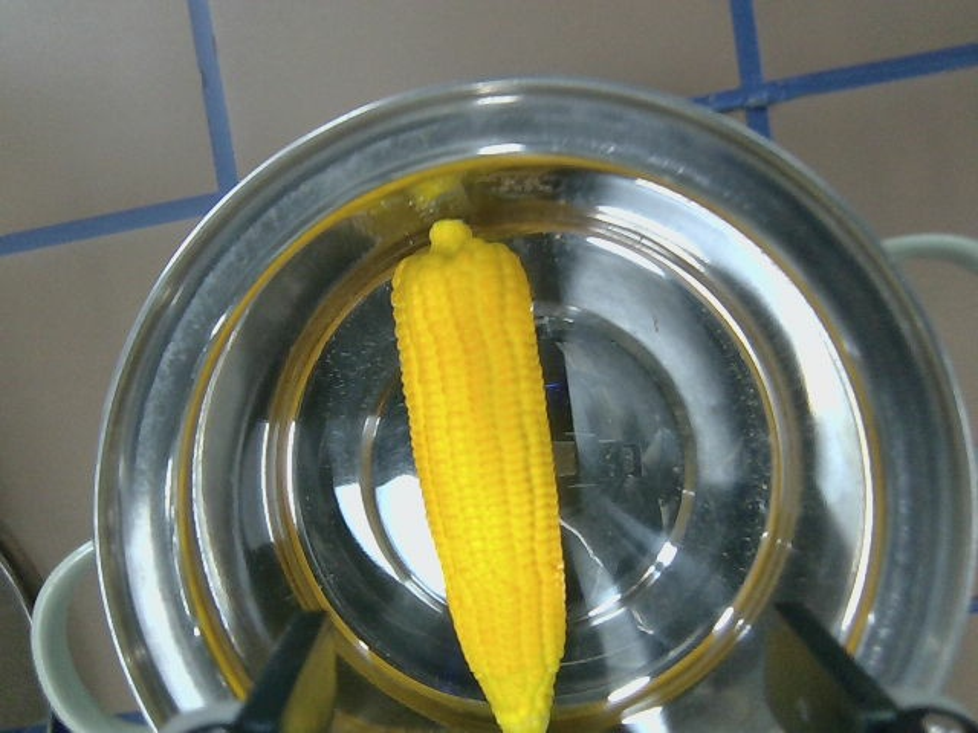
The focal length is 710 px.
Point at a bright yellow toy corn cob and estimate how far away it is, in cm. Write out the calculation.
Pixel: (463, 304)
Edges: (422, 486), (553, 467)
Size in pixels = sqrt((553 - 422)**2 + (486 - 467)**2) = 132 px
True size ~ 4.5 cm
Distance from the camera = focal length * true size / size in pixels = 710 * 4.5 / 132 = 24.2 cm
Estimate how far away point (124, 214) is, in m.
0.326
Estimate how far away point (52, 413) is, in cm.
33.0
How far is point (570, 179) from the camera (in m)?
0.213
